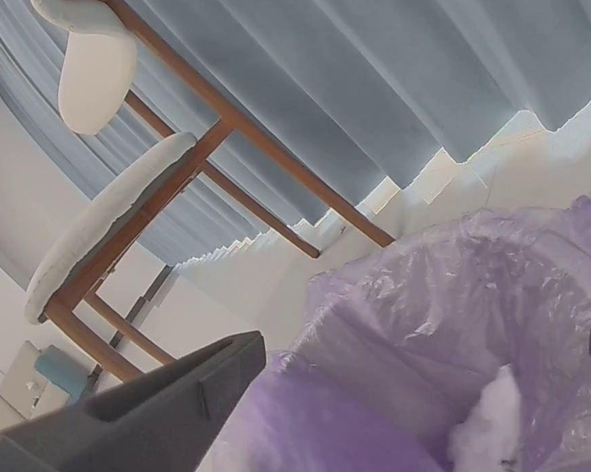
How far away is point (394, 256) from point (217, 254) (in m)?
2.035

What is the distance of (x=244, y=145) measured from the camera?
3.147 ft

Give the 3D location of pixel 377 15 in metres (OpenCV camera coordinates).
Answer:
(0.108, -0.342, 0.472)

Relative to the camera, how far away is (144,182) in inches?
19.26

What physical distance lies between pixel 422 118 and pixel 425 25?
0.163 m

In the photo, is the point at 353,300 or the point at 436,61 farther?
the point at 436,61

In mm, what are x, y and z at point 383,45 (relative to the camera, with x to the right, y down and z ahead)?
(125, -302, 498)

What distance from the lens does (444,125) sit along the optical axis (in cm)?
55.6

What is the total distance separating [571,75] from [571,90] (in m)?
0.025

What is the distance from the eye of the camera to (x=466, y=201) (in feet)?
1.893

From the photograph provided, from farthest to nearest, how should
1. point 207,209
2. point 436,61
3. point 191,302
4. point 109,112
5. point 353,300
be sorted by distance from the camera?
point 191,302 > point 207,209 > point 109,112 > point 436,61 > point 353,300

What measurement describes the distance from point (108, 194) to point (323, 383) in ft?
1.207

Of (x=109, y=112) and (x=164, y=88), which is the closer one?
(x=109, y=112)

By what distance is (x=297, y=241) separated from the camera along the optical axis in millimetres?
949

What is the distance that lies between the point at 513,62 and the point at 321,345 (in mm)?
435

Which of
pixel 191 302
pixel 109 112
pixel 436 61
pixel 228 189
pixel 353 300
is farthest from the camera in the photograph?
pixel 191 302

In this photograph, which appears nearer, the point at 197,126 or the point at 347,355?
the point at 347,355

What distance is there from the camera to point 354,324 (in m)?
0.229

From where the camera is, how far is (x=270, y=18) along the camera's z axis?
1.939 ft

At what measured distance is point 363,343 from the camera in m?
0.232

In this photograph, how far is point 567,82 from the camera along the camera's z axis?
37.2cm

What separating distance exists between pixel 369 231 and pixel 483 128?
0.935 ft

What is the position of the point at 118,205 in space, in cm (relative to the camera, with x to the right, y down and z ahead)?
(-23.0, -3.1, 46.1)
